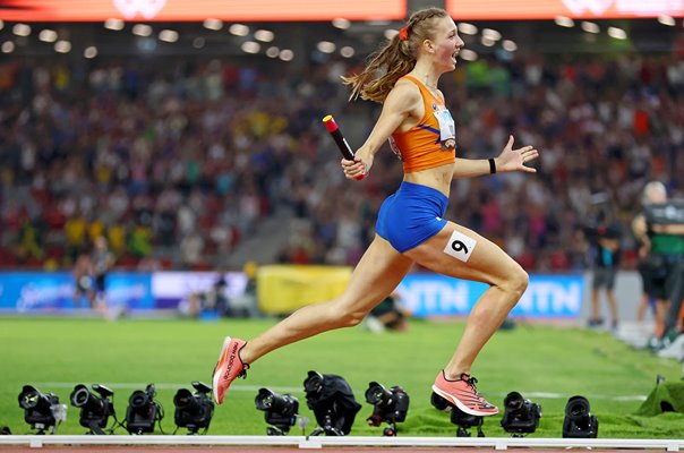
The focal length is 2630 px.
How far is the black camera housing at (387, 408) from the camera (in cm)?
1575.8
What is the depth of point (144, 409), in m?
15.727
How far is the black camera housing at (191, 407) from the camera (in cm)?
1571.1
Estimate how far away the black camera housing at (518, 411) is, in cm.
1541.4
